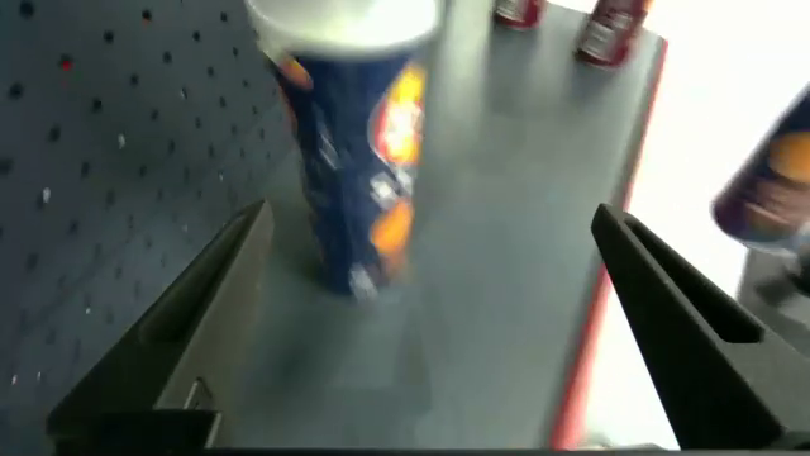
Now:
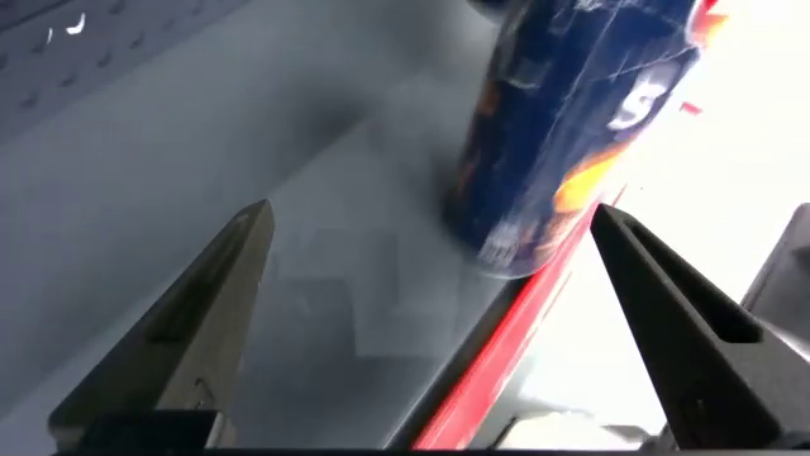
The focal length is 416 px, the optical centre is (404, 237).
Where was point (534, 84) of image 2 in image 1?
moved
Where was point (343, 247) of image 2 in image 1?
[416, 411]
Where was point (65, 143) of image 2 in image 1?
hidden
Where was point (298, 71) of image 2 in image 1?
hidden
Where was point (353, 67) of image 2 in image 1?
hidden
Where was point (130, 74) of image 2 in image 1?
[179, 268]
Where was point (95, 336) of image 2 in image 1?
out of view
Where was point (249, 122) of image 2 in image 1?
[301, 299]
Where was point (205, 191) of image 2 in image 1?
[281, 379]
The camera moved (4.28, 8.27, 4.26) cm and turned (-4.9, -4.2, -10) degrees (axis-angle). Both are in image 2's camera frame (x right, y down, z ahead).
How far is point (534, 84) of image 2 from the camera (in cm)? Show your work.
Match in image 1: it moved, so can't triangulate
Estimated depth ≈ 12.9 cm
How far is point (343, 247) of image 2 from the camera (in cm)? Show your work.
Match in image 1: (416, 411)
Lens distortion: small
With the camera's turn undone = (416, 411) rotated by (4.9, 4.2, 10) degrees = (419, 373)
Disparity in y = 373 - 247 = 126 px
Pixels from centre = 373 - 237 = 136 px
Depth = (focal length * move down - pixels from centre * move ahead) / disparity = (416 * 8.27 - 136 * 4.26) / 126 = (3440.32 - 579.36) / 126 = 2860.96 / 126 = 22.7 cm
